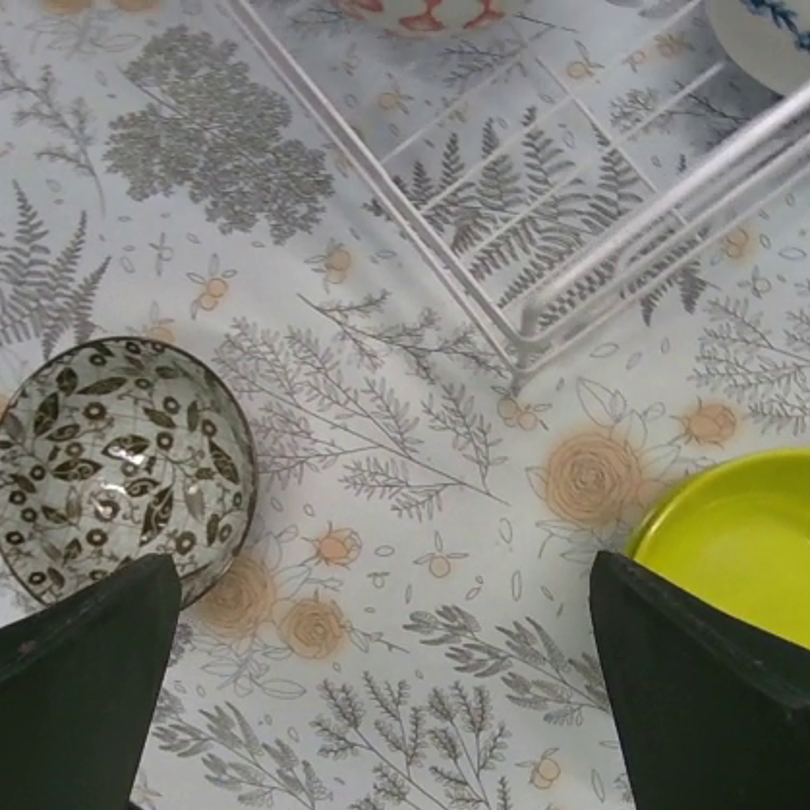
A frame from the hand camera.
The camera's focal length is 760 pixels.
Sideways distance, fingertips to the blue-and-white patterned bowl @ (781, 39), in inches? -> Looks like 5.4 in right.
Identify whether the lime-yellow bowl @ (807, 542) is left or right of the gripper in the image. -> Right, as far as I can tell.
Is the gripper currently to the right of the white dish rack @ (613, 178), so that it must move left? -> No
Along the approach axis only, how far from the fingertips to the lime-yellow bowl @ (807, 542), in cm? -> Estimated 8.3 cm.
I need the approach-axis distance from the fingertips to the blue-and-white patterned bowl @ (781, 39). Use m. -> 0.205 m more.
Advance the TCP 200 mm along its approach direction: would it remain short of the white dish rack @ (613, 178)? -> Yes
